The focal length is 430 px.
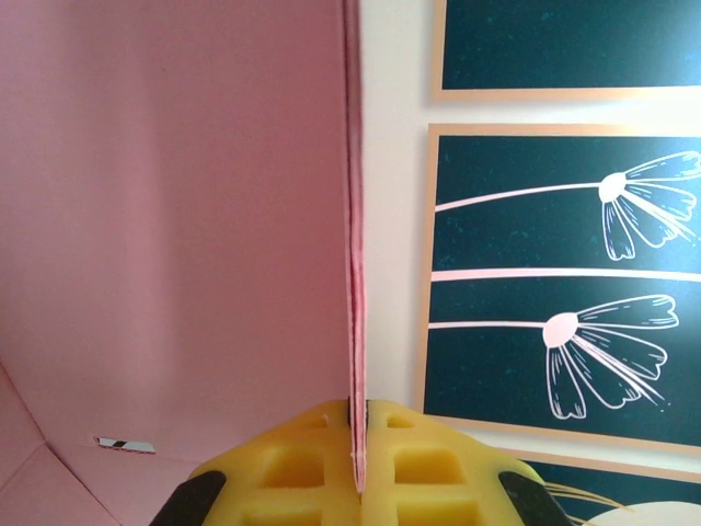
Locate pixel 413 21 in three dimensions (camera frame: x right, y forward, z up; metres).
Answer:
(0.060, 0.410, 0.235)

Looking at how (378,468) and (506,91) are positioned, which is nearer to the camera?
(378,468)

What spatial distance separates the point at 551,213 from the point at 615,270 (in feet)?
0.277

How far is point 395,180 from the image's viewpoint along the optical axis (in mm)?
445

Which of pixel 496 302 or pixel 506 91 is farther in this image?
pixel 496 302

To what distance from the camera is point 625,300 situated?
42.8 cm

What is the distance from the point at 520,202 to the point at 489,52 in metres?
0.145

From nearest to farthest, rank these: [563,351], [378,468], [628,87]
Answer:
[378,468], [628,87], [563,351]

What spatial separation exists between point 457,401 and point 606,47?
37.9cm

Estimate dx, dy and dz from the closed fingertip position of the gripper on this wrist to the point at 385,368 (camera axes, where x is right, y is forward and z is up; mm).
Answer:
(37, 399, -80)

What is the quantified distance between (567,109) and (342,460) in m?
0.431

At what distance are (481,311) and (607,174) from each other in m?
0.178

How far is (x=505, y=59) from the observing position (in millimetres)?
403

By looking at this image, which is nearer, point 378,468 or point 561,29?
point 378,468

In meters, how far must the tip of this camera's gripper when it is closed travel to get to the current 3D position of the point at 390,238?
0.373

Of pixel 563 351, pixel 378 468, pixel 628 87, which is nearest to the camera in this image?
pixel 378 468

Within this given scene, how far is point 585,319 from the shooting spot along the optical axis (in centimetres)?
43.9

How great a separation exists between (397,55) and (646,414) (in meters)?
0.448

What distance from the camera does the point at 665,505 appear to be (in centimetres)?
46.5

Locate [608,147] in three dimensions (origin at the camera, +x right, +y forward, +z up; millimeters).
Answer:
(242, 402, 113)

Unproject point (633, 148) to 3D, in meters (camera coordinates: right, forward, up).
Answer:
(0.264, 0.398, 0.111)

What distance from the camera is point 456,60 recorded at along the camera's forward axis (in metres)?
0.411

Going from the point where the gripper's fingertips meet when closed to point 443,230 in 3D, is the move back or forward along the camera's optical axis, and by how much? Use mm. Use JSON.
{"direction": "forward", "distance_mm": 354}

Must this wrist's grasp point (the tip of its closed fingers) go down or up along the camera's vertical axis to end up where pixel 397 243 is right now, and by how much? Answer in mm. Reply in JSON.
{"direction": "up", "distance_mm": 60}

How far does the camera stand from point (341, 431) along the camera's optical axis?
0.254ft

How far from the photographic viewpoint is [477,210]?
43.7 cm

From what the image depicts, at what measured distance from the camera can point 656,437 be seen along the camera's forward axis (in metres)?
0.451
